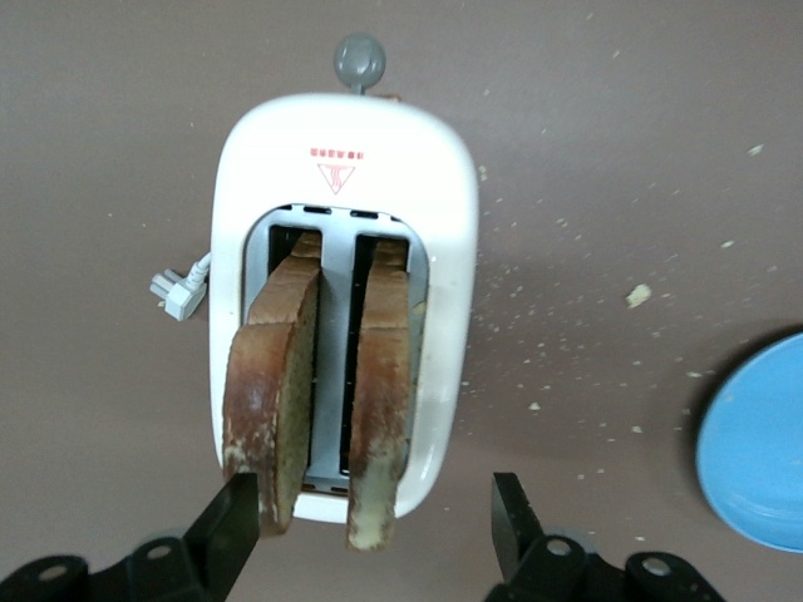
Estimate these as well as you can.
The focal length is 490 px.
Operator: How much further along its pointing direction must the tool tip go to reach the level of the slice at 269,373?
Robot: 9 millimeters
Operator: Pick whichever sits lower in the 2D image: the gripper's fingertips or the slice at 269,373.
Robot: The gripper's fingertips
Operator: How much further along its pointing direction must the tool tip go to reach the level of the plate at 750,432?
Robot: 228 millimeters
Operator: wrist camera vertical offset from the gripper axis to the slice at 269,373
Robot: Up by 38 millimeters
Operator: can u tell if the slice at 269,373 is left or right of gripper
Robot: Left
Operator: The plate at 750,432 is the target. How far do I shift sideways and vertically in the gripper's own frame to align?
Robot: Right by 294 millimeters; down by 61 millimeters
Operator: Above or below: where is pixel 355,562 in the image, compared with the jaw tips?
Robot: Below
